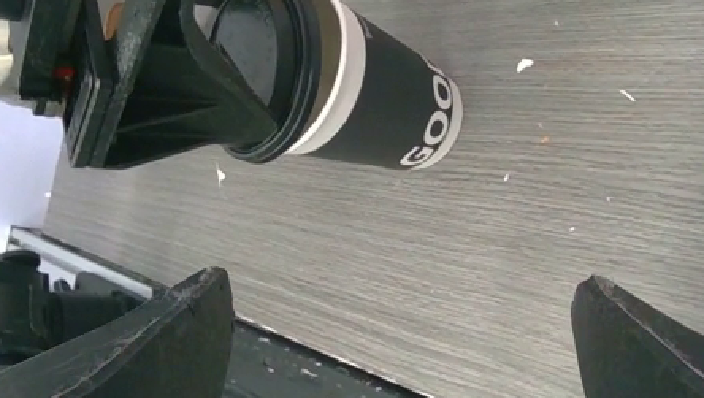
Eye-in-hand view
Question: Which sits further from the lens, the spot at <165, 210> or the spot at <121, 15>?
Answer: the spot at <165, 210>

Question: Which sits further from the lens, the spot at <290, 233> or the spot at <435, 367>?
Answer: the spot at <290, 233>

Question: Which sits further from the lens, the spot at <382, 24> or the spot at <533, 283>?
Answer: the spot at <382, 24>

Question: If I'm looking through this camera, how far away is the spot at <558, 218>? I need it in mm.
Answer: 341 mm

